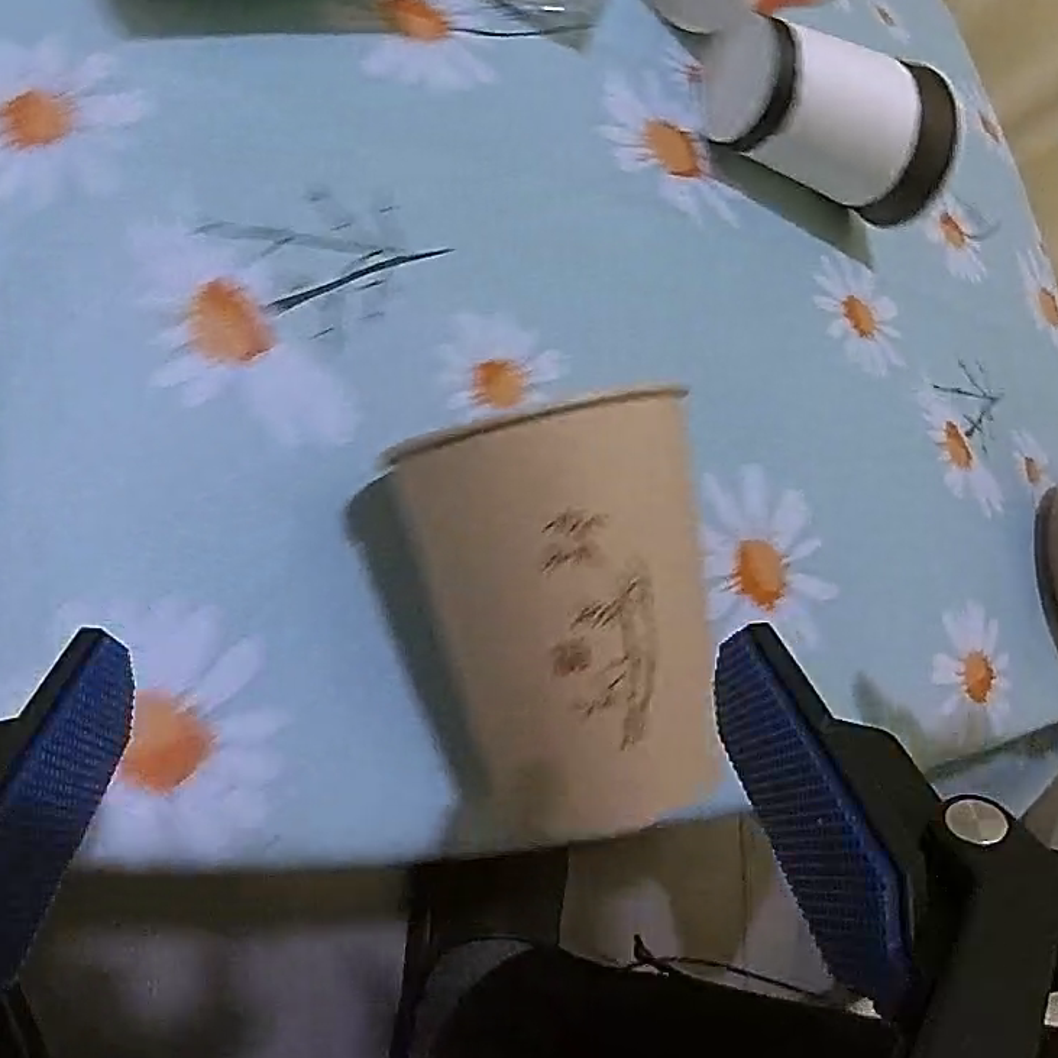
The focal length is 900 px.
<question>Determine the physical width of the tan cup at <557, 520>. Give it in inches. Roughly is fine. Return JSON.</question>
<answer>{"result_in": 2}</answer>
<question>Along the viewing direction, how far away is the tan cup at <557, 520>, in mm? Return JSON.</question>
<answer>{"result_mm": 172}</answer>
